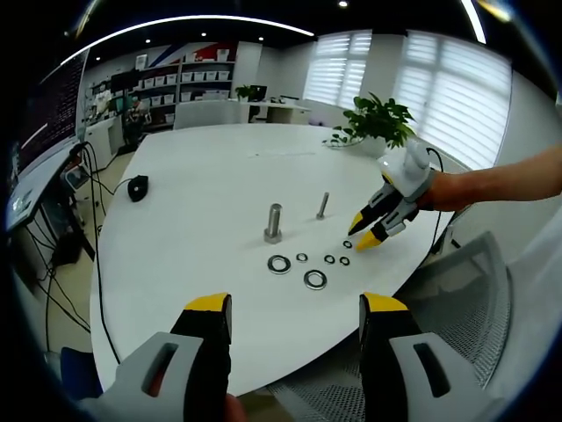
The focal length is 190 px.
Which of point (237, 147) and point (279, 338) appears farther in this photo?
point (237, 147)

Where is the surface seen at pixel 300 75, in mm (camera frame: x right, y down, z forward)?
(247, -3306, 3484)

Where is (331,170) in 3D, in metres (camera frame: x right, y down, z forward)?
(0.146, -0.160, 0.634)

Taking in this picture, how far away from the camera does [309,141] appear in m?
0.921

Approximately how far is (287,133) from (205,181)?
709 mm

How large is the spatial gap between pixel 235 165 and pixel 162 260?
37.9cm

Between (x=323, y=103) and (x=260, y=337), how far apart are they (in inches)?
151.95

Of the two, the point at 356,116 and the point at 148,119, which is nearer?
the point at 356,116

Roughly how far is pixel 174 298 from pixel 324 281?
22.0 cm

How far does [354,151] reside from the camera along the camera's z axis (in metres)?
0.935

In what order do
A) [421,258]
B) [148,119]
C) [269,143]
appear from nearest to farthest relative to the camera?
[421,258]
[269,143]
[148,119]

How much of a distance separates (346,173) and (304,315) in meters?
0.533

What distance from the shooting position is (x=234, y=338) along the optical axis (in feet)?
0.583

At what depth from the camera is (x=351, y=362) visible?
16.8 cm

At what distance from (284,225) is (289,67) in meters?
5.058

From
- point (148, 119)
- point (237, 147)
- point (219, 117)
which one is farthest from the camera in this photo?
point (148, 119)

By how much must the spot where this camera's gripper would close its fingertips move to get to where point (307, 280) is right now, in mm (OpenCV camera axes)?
(23, 39, 149)

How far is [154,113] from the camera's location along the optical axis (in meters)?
2.805

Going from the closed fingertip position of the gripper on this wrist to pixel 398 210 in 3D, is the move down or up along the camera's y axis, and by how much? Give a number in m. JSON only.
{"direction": "up", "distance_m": 0.066}

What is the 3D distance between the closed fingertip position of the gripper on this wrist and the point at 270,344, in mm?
117

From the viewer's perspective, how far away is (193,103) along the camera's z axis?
86.7cm

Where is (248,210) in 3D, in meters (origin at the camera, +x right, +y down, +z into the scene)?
(-0.087, -0.010, 0.376)

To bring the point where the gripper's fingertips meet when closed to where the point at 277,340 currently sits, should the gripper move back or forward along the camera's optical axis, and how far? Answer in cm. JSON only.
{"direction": "forward", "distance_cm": 7.1}

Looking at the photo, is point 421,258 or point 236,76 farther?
point 236,76

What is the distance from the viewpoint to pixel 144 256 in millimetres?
232

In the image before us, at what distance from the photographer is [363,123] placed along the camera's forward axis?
0.852 m

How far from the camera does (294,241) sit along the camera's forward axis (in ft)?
1.075
